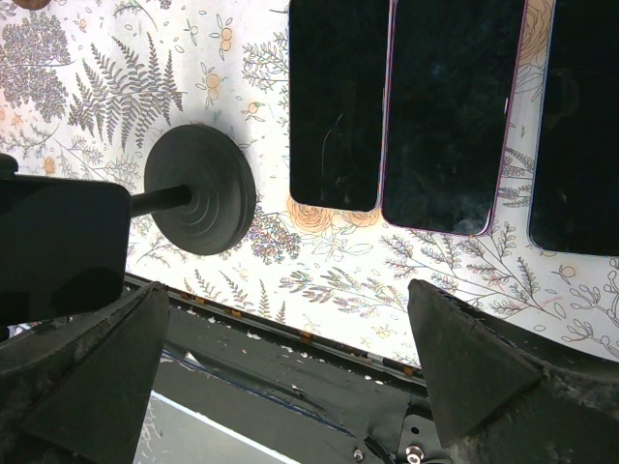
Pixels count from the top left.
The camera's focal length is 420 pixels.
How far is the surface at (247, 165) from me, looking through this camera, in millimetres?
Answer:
Around 335 mm.
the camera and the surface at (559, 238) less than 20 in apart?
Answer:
yes
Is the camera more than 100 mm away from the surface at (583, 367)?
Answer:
no
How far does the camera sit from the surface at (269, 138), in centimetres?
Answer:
Estimated at 32.3 cm.
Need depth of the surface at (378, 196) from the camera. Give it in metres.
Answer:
0.291 m from the camera.
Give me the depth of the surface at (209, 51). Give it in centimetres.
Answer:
It's roughly 32.6 cm from the lens.
